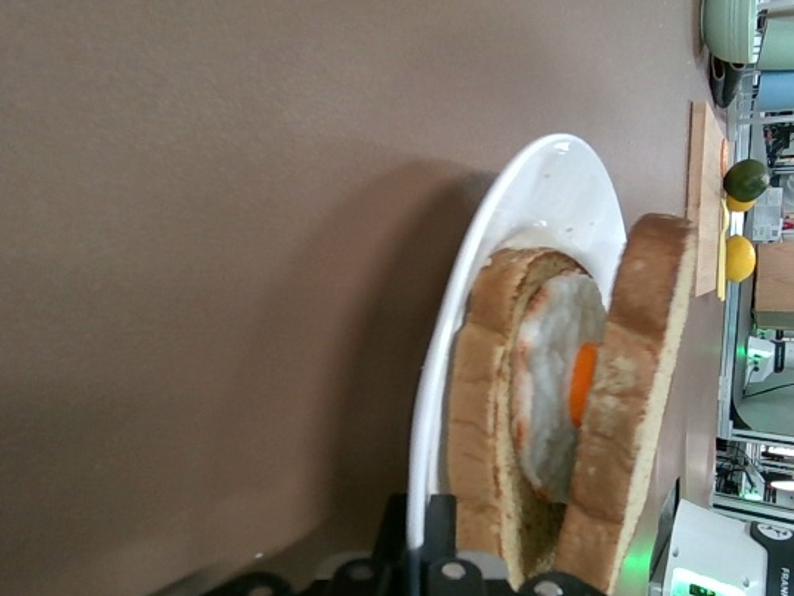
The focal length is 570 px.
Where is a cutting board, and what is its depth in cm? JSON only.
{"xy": [707, 136], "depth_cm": 70.9}
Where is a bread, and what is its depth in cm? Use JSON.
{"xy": [651, 297], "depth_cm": 17.5}
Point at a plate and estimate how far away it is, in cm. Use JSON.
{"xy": [552, 198], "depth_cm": 22.3}
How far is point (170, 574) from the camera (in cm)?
11.4
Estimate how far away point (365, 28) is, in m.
0.16
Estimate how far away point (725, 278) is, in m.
0.97
